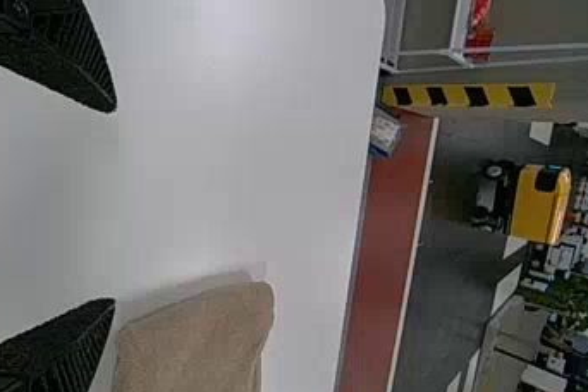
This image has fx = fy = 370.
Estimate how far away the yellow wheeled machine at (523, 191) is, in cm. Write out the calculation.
True size ≈ 71.1 cm
Edges: (515, 234), (528, 165)
Size in pixels = √((528 - 515)² + (234 - 165)²) = 70 px
Depth = focal length × true size / size in pixels = 370 × 71.1 / 70 = 375.8 cm
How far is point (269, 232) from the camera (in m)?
0.421
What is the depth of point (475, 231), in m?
4.140
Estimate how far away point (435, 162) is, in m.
2.942
